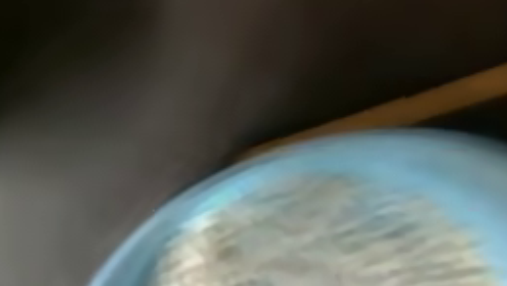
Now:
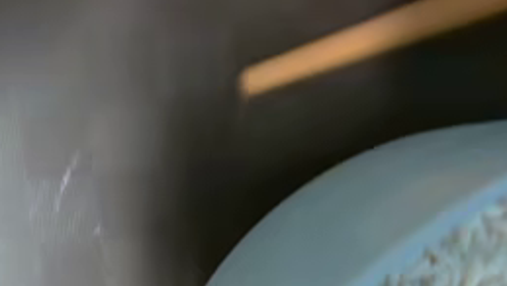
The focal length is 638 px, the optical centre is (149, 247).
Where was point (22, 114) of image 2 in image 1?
[92, 184]
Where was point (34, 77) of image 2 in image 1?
[101, 158]
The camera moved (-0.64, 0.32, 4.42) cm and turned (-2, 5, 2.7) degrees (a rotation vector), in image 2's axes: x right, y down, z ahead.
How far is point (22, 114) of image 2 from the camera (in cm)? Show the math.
In image 1: (92, 184)
Lens distortion: small
Without the rotation = (92, 184) rotated by (2, -5, -2.7) degrees = (31, 165)
Shift in y = 165 - 114 = 51 px
Pixels from centre = 165 - 247 = -82 px
Depth = (focal length * move down - pixels from centre * move ahead) / shift = (638 * 0.32 - (-82) * 4.42) / 51 = (204.16 - (-362.44)) / 51 = 566.6 / 51 = 11.1 cm
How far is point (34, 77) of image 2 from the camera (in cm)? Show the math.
In image 1: (101, 158)
Lens distortion: small
Without the rotation = (101, 158) rotated by (2, -5, -2.7) degrees = (39, 138)
Shift in y = 138 - 77 = 61 px
Pixels from centre = 138 - 247 = -109 px
Depth = (focal length * move down - pixels from centre * move ahead) / shift = (638 * 0.32 - (-109) * 4.42) / 61 = (204.16 - (-481.78)) / 61 = 685.94 / 61 = 11.2 cm
